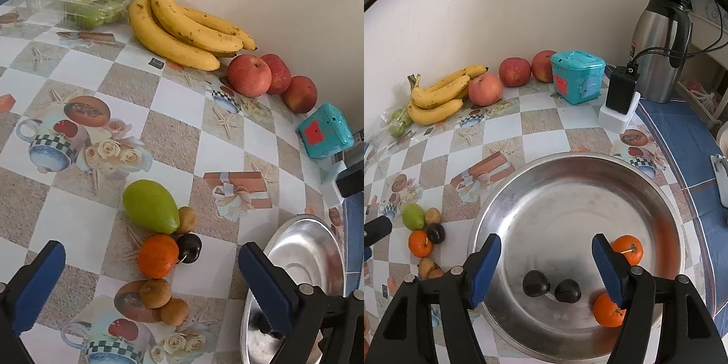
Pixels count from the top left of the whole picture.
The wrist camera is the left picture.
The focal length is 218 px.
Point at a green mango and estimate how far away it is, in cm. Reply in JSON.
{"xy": [150, 205], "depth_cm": 17.3}
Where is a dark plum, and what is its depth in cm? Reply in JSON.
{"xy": [189, 248], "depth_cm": 17.8}
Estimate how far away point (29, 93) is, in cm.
21.1
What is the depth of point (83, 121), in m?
0.22
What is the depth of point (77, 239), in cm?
17.6
